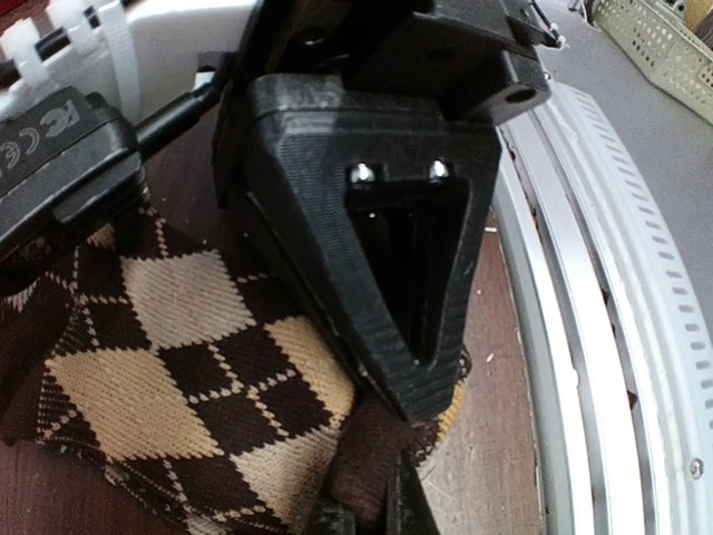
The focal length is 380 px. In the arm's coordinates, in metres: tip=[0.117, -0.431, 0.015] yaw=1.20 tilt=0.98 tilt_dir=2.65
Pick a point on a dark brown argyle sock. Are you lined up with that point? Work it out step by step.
Dark brown argyle sock: at (162, 361)
Spot straight below the gripper: (370, 469)
Offset right in the picture ~ -0.061 m
Offset up in the picture ~ 0.025 m
Picture right, in the arm's axes = (cos(yaw), sin(yaw)) = (cos(1.20), sin(1.20)) = (0.362, 0.932)
Picture up, in the arm's axes = (-sin(yaw), cos(yaw)) = (-0.932, 0.362)
Move = offset right * picture right + offset up * picture up = -0.061 * (0.362, 0.932) + 0.025 * (-0.932, 0.362) = (-0.045, -0.048) m
Goal = tip + move = (0.117, -0.431) + (-0.045, -0.048) = (0.072, -0.479) m
Length of the move = sqrt((-0.045)**2 + (-0.048)**2) = 0.066 m
Lined up (within 0.02 m)? 0.066 >= 0.02, so no
